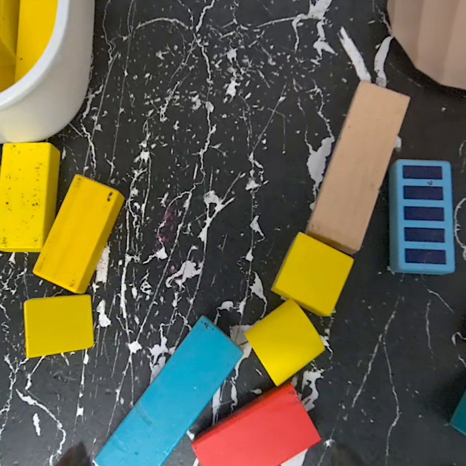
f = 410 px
If a horizontal line swept down the image from its top edge, which would it touch first, the short yellow block at pixel (x=85, y=221) or the small rounded yellow wooden block at pixel (x=286, y=342)?
the short yellow block
If image x increased to the left instead, would the x of the small rounded yellow wooden block at pixel (x=286, y=342) minus the x of the short yellow block at pixel (x=85, y=221) be positive or negative?
negative
If this photo were cropped to just its left half, would most of the short yellow block at pixel (x=85, y=221) survive the crop?
yes
